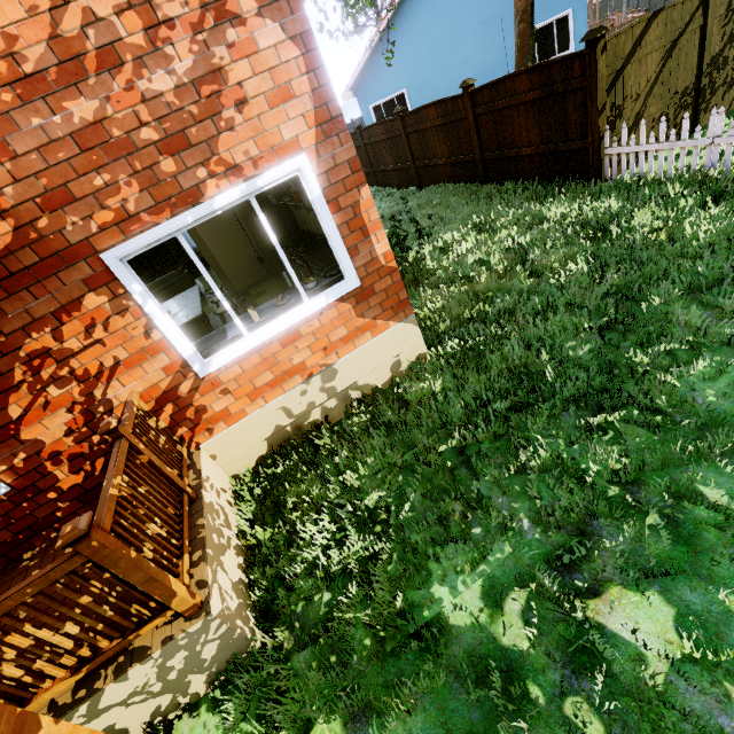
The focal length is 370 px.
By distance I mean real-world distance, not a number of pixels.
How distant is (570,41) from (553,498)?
19871 millimetres

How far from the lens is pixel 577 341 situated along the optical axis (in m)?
4.27

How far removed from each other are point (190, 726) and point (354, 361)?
350 cm

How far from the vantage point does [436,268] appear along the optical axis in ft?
23.1

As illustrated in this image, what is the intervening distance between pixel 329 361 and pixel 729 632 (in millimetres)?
3777

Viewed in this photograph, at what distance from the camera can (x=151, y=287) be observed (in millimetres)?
8820

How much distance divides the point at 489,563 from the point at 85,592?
334cm

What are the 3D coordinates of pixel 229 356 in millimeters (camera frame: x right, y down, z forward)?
(-1449, -115, 3879)

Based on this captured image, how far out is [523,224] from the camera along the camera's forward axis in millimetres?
6883

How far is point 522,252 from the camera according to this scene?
6129mm

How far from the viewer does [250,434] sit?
4.38 meters

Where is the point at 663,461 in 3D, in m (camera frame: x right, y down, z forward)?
(2.34, 0.75, 2.89)

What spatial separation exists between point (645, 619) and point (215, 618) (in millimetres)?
2793

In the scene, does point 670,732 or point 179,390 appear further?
point 179,390

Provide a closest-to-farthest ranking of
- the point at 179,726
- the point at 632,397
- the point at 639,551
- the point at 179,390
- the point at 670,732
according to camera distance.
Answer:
the point at 670,732
the point at 639,551
the point at 179,726
the point at 632,397
the point at 179,390

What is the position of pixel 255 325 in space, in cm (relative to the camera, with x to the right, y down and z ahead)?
(-122, -46, 402)

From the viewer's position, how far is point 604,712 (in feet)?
6.63

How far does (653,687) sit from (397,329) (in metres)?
3.66

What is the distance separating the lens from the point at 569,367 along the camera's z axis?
12.9 feet

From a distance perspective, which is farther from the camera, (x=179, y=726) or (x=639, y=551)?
(x=179, y=726)

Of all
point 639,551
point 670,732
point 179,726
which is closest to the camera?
point 670,732

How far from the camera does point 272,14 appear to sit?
9.71ft
